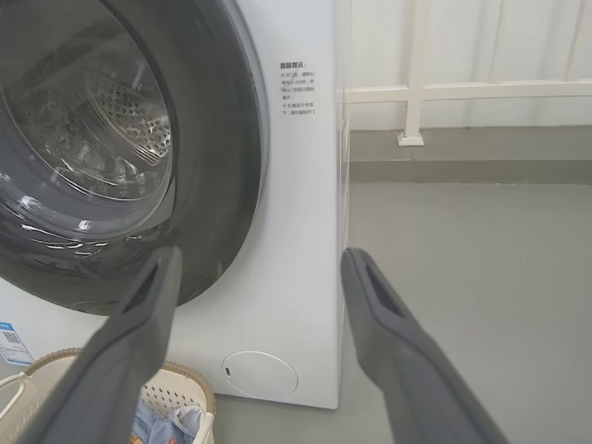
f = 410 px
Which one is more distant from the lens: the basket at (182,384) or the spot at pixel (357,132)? The spot at pixel (357,132)
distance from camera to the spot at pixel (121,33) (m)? Approximately 0.379 metres
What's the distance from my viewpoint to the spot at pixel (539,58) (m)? Approximately 1.216 metres
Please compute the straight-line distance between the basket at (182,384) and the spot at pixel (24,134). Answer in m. Approximately 0.391 metres
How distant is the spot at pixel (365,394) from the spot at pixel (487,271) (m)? Approximately 0.419 metres
